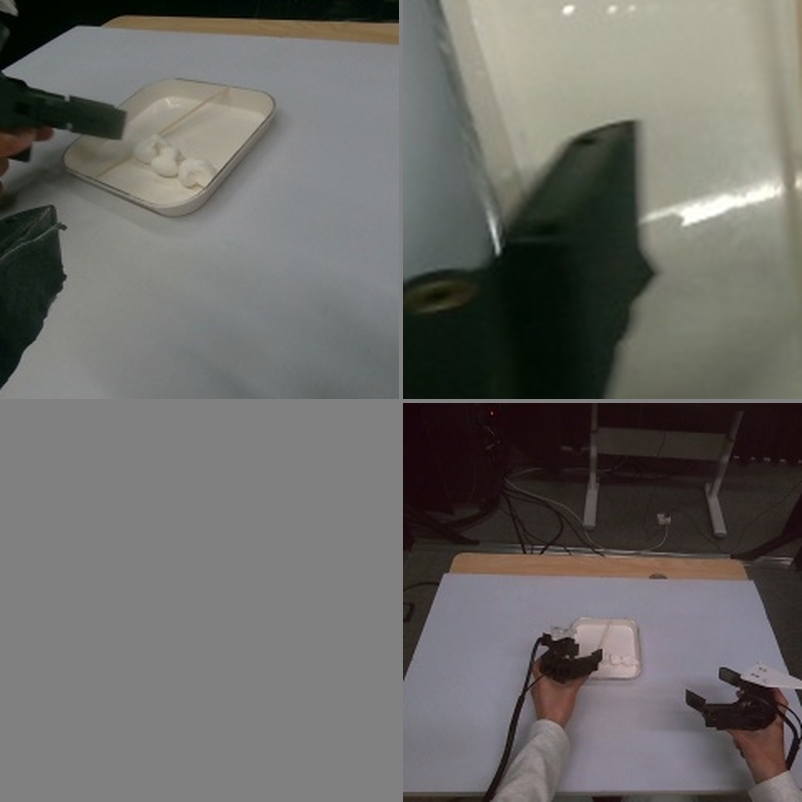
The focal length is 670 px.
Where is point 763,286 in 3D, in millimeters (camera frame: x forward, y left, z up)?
(124, -30, -16)

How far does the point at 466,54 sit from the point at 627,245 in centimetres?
5.8

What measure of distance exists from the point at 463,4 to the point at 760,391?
0.309ft

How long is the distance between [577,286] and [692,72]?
3.35 inches

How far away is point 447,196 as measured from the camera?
0.127 metres

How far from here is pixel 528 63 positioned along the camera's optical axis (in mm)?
141

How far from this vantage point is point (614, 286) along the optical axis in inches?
3.29

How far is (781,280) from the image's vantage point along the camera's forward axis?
0.124m

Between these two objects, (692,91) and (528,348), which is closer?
(528,348)

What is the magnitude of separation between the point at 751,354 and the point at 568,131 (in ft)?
0.178

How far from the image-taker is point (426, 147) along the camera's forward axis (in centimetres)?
13.1

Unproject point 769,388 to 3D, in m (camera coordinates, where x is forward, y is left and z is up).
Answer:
(0.115, -0.029, -0.033)

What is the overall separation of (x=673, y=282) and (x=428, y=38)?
6.9 cm

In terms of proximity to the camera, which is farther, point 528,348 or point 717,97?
point 717,97

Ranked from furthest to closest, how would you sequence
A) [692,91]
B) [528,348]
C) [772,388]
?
1. [692,91]
2. [772,388]
3. [528,348]

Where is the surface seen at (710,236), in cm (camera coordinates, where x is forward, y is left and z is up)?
(12.7, -2.1, -0.7)

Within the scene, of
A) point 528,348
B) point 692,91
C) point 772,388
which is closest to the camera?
point 528,348

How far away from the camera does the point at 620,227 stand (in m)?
0.087

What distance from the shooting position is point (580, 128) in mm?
135

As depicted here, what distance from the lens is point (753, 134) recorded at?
139mm

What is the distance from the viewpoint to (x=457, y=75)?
11.5 cm

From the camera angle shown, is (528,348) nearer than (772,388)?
Yes
